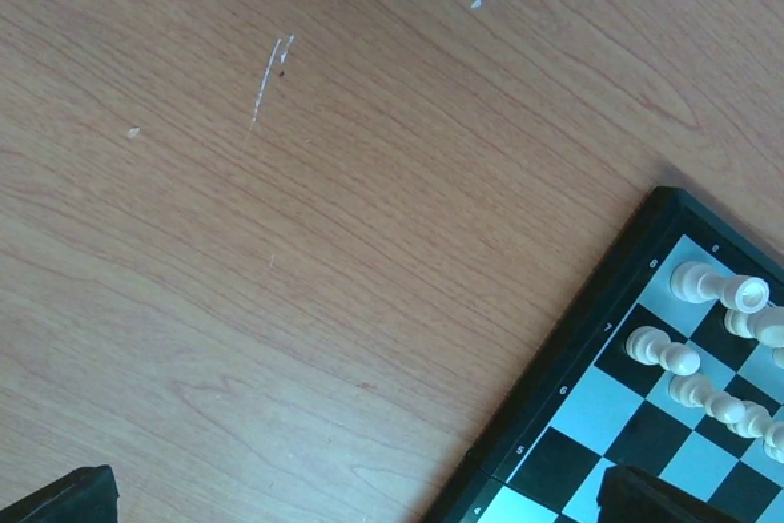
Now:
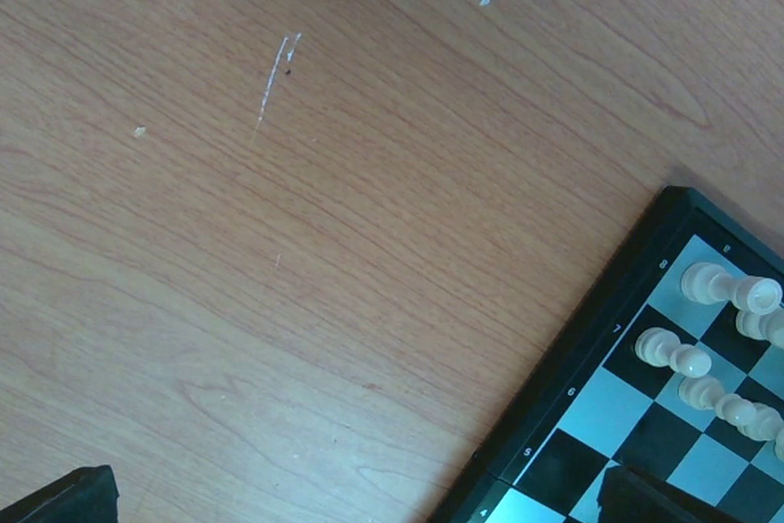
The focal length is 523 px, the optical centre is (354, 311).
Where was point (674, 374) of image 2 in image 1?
[664, 372]
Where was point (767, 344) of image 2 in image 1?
[755, 342]
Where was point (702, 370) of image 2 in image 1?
[691, 368]
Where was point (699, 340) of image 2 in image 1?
[689, 338]
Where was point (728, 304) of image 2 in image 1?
[717, 302]
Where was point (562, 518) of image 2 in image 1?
[555, 515]
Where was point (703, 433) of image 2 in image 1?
[693, 430]
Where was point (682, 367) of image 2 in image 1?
[672, 366]
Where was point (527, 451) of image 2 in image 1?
[520, 449]
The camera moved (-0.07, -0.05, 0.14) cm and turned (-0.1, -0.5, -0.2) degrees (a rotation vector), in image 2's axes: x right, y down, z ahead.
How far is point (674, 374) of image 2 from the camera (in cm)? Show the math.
Same point in image 1: (664, 372)
Lens distortion: small
Corrected for the turn = (664, 372) rotated by (0.1, 0.5, 0.2) degrees = (670, 372)
Disparity in x = 670 - 674 = -4 px, too small to triangulate
Estimated depth: about 22.1 cm
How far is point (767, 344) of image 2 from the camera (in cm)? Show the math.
Same point in image 1: (755, 342)
Lens distortion: small
Corrected for the turn = (755, 342) rotated by (0.1, 0.5, 0.2) degrees = (762, 343)
Disparity in x = 762 - 767 = -5 px, too small to triangulate
Estimated depth: about 22.3 cm
